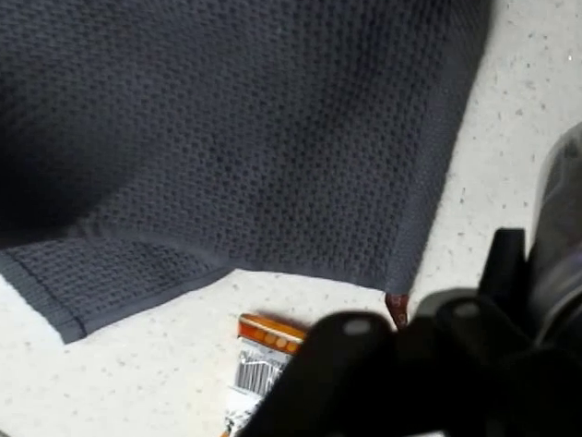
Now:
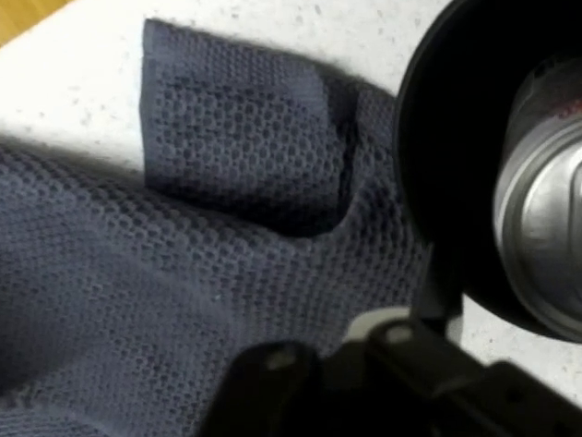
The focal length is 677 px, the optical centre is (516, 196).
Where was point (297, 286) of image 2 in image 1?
[348, 19]
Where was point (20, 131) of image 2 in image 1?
out of view
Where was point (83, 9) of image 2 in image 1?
out of view
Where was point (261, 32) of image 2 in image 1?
out of view
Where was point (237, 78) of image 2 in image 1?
out of view
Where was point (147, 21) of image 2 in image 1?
out of view
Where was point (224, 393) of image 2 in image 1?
on the gripper
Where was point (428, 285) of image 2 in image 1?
on the gripper
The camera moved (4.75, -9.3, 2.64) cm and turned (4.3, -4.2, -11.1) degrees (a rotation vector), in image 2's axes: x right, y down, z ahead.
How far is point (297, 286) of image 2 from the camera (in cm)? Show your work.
Same point in image 1: (348, 19)
Lens distortion: small
Corrected for the turn = (348, 19) rotated by (-4.3, 4.2, 11.1) degrees = (433, 51)
Disparity in y = 51 − 286 = -235 px
Pixels from centre = 51 − 196 = -145 px
Depth = (focal length × move down − pixels from centre × move ahead) / disparity = (677 × (-9.3) − (-145) × 2.64) / (-235) = (-6296.1 − (-382.8)) / (-235) = -5913.3 / (-235) = 25.2 cm
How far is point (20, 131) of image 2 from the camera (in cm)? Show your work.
Same point in image 1: out of view, so can't triangulate
Depth by eye ≈ 27.1 cm
